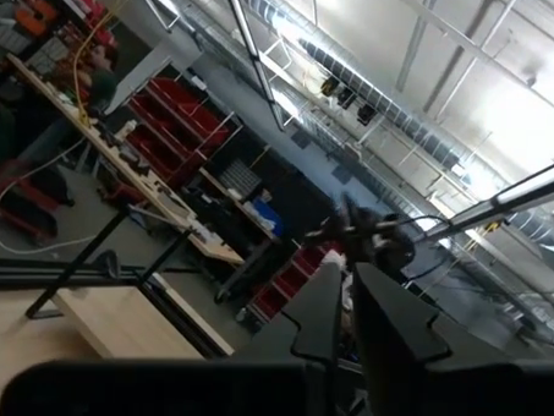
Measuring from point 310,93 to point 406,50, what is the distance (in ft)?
4.77

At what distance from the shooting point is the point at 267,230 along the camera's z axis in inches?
185.32

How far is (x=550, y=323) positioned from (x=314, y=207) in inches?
117.11

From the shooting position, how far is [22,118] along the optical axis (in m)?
3.08

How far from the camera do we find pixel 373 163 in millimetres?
4720

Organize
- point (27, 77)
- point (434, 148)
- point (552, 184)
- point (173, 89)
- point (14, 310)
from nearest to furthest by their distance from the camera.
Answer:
point (14, 310) < point (552, 184) < point (27, 77) < point (434, 148) < point (173, 89)

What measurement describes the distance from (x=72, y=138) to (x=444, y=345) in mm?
3086

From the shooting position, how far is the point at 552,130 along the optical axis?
9.089 feet

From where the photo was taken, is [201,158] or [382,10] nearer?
[382,10]

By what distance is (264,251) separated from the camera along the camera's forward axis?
15.538ft

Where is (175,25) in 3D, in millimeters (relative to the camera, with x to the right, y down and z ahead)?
(-1238, -2255, 5044)

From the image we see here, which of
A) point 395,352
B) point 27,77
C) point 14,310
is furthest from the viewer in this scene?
point 27,77

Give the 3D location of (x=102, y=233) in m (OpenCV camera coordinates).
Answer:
(-0.217, 0.032, 0.516)

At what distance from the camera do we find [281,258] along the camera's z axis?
4.78 metres

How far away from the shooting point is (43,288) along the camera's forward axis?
579mm

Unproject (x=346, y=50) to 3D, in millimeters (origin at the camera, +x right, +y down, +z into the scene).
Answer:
(668, -1492, 3739)

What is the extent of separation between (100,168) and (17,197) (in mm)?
1435

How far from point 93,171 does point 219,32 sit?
6.987ft

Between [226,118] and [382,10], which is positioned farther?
[226,118]

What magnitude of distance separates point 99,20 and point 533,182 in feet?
10.67

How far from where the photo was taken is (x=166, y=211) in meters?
2.26

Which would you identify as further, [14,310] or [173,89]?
[173,89]

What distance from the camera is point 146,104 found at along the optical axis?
203.27 inches
